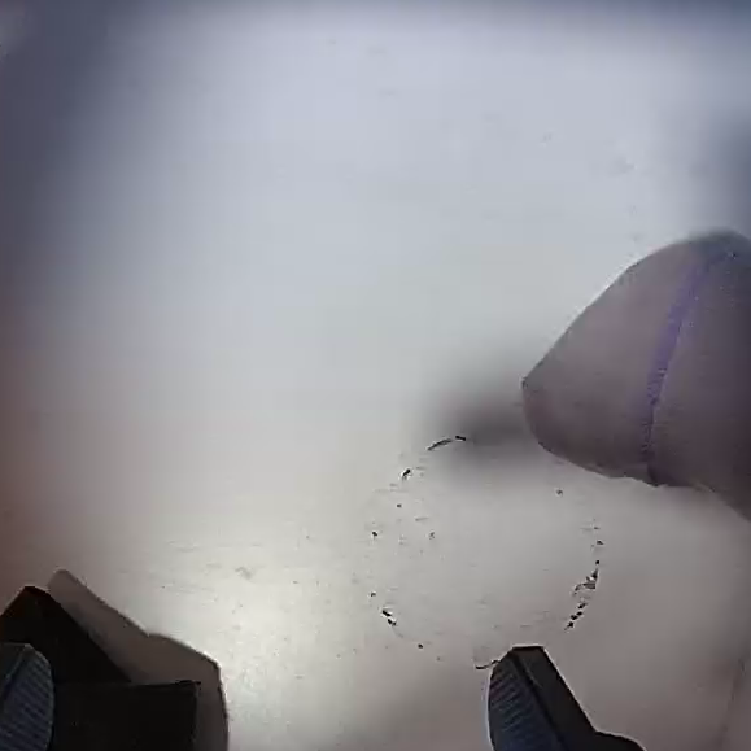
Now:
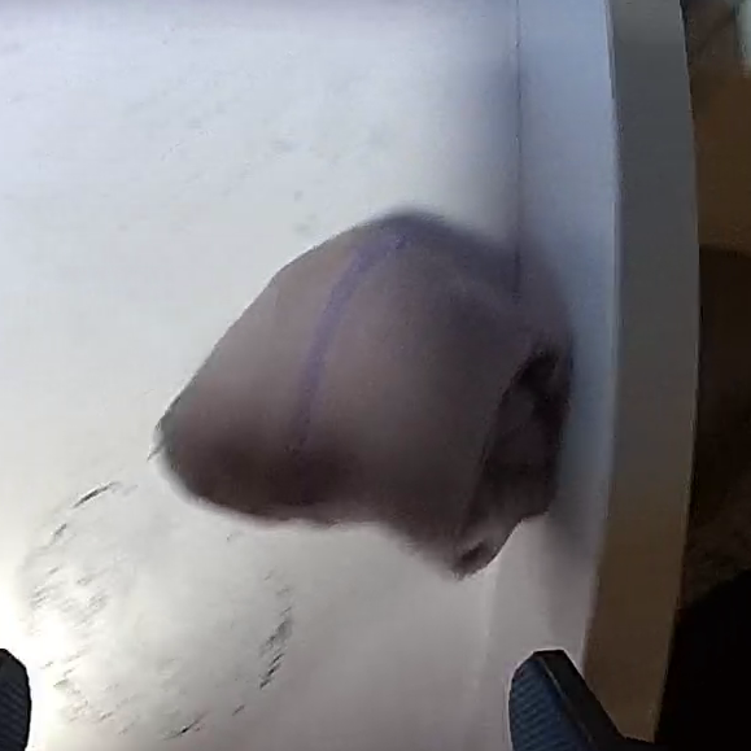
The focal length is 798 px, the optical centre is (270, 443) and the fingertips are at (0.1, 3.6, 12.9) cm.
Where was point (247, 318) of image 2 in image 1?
[600, 305]
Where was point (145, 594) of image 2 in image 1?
[476, 536]
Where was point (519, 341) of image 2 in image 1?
out of view
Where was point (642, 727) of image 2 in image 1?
out of view
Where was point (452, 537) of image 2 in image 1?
out of view
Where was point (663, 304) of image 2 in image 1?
out of view
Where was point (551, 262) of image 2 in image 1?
out of view
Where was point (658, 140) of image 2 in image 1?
out of view
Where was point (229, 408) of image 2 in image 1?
[586, 377]
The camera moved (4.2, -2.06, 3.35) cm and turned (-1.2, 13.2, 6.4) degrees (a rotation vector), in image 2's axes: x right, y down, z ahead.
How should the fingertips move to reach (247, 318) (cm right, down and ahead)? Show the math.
Match in image 1: (600, 305)
Lens distortion: too large to triangulate
Depth ≈ 19.6 cm
Right of the camera = (x − centre x) × depth / focal length = (247 − 270) × 19.6 / 798 = -0.6 cm
Down from the camera = (y − centre y) × depth / focal length = (318 − 443) × 19.6 / 798 = -3.1 cm
Offset = (right, down, depth) − fingertips = (-0.6, -3.1, 19.6) − (0.1, 3.6, 12.9) = (-0.7, -6.7, 6.7) cm
Between the fingers? no
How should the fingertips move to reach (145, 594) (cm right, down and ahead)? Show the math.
Match in image 1: (476, 536)
Lens distortion: small
With the camera's turn undone = (476, 536) rotated by (1.2, -13.2, -6.4) degrees = (296, 504)
Shift in x = 296 − 145 = 151 px
Pixels from centre = 296 − 270 = 26 px
Depth = (focal length × move right − pixels from centre × move ahead) / shift = (798 × 4.2 − 26 × 3.35) / 151 = (3351.6 − 87.1) / 151 = 3264.5 / 151 = 21.6 cm
Right of the camera = (x − centre x) × depth / focal length = (145 − 270) × 21.6 / 798 = -3.4 cm
Down from the camera = (y − centre y) × depth / focal length = (594 − 443) × 21.6 / 798 = 4.1 cm
Offset = (right, down, depth) − fingertips = (-3.4, 4.1, 21.6) − (0.1, 3.6, 12.9) = (-3.5, 0.5, 8.7) cm
Between the fingers? no
